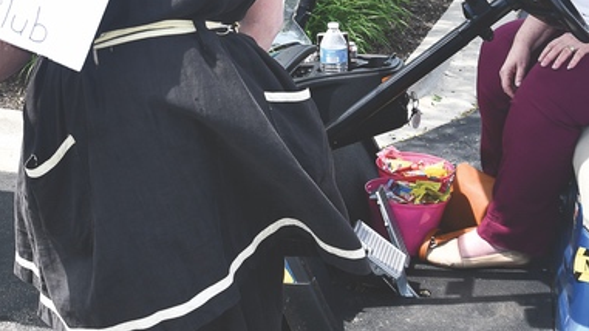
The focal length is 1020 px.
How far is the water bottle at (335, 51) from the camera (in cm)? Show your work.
Endpoints: (334, 21), (334, 72)
True size ≈ 13.8 cm
Apparent size = 72 - 21 = 51 px
Distance = focal length · true size / apparent size = 1020 · 13.8 / 51 = 276.0 cm
